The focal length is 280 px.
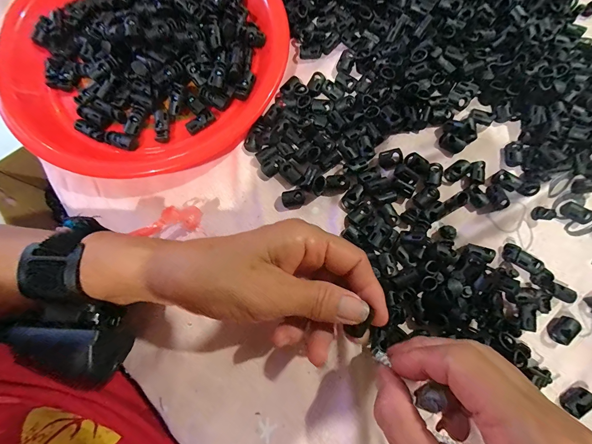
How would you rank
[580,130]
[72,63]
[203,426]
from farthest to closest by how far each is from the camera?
[72,63] → [580,130] → [203,426]

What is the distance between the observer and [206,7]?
25.5 cm

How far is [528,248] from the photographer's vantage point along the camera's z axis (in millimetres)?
232

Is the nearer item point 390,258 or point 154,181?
point 390,258

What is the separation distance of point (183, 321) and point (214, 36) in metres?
0.248

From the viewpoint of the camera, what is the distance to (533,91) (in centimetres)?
24.2

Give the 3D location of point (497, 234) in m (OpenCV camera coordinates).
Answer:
(0.166, 0.010, 0.233)

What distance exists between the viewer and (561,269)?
0.748ft

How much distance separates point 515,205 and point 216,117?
0.268m

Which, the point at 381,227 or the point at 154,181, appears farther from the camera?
the point at 154,181

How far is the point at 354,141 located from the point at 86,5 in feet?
0.942

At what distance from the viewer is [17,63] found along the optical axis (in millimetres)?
261

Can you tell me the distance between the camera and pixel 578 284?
22.5 cm

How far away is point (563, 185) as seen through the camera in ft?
0.781

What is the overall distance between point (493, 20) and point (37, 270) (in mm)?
403

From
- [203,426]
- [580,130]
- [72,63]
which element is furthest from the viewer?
[72,63]

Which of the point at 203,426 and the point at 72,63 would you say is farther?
the point at 72,63

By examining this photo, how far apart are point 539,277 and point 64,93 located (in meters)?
0.446

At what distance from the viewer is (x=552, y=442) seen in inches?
4.39

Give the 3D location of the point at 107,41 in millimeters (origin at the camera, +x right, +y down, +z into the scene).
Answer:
(-168, -160, 253)

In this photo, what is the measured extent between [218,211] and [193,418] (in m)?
0.156

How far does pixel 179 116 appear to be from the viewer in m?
0.260

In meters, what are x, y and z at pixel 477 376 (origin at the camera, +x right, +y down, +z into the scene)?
(0.086, 0.073, 0.133)
